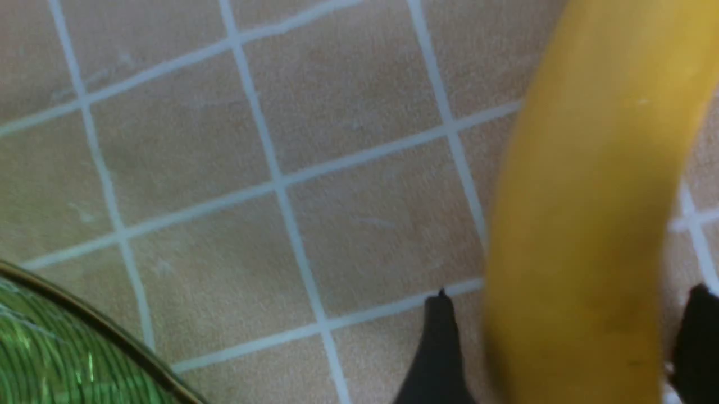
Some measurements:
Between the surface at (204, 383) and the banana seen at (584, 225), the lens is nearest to the banana seen at (584, 225).
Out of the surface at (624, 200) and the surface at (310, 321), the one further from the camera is the surface at (310, 321).
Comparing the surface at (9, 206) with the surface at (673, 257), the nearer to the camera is the surface at (673, 257).
